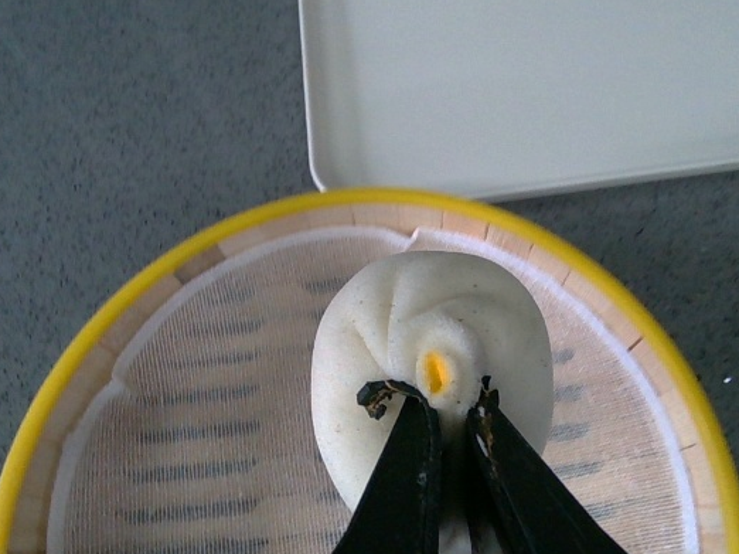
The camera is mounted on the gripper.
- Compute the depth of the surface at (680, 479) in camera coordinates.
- 177 mm
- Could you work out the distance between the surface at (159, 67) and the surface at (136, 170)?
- 81 mm
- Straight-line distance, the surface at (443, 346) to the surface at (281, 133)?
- 249 mm
